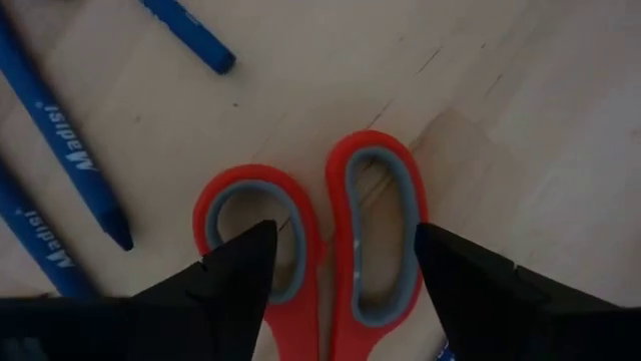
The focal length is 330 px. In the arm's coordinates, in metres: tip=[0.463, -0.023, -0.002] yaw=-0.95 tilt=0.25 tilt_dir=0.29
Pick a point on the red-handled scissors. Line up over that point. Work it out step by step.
Red-handled scissors: pixel (343, 251)
Spot straight below the gripper: (352, 239)
Gap right in the image ≈ -0.004 m
Gap up in the image ≈ -0.003 m
Image right, in the arm's axes = (cos(yaw), sin(yaw)) = (cos(-0.95), sin(-0.95)) = (0.582, -0.813)
Image up, in the arm's axes = (-sin(yaw), cos(yaw)) = (0.813, 0.582)
Move = gap right · image right + gap up · image up = -0.004 · (0.582, -0.813) + (-0.003) · (0.813, 0.582) = (-0.005, 0.002) m
Target = tip + move = (0.463, -0.023) + (-0.005, 0.002) = (0.458, -0.021) m
Distance to move = √((-0.005)² + 0.002²) = 0.005 m
Lined up before the move (within 0.02 m)? 0.005 < 0.02, so yes
